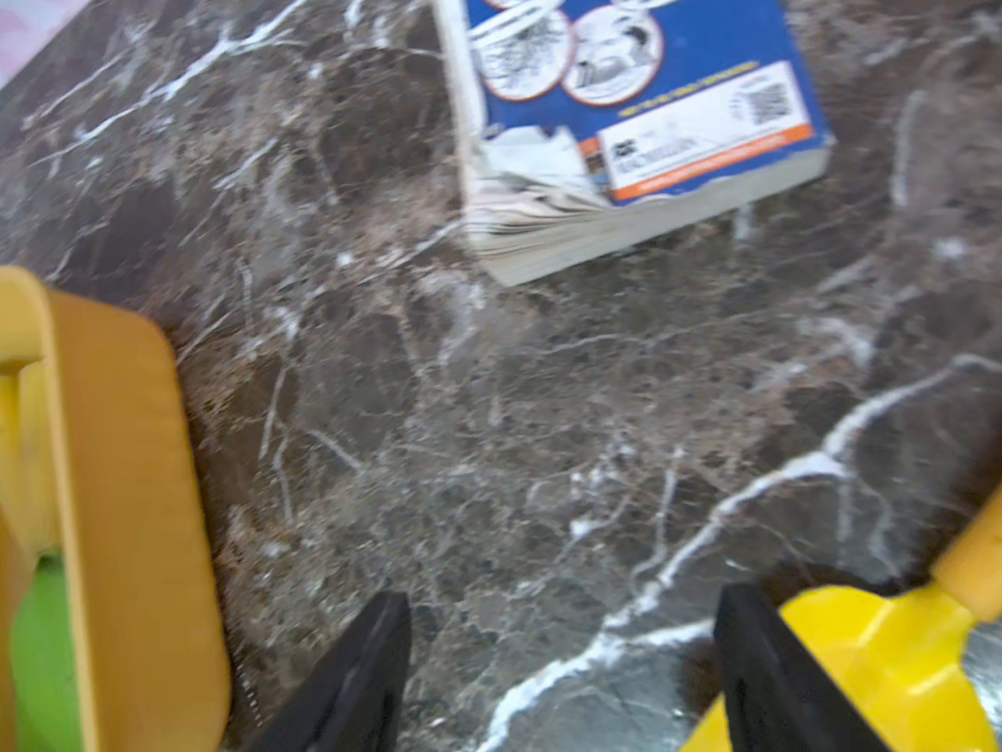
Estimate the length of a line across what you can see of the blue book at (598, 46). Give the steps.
Actual size ≈ 12.8 cm
Opposite edges: (447, 72), (783, 16)
Size in the image = √((783 − 447)² + (72 − 16)²) = 341 px
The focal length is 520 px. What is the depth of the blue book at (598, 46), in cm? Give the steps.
Depth = focal length × actual size ÷ size in the image = 520 × 12.8 ÷ 341 = 19.5 cm
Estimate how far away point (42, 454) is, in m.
0.272
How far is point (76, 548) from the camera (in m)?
0.194
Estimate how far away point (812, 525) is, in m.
0.178
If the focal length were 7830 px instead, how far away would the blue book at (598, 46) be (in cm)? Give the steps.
Depth = focal length × actual size ÷ size in the image = 7830 × 12.8 ÷ 341 = 293.9 cm
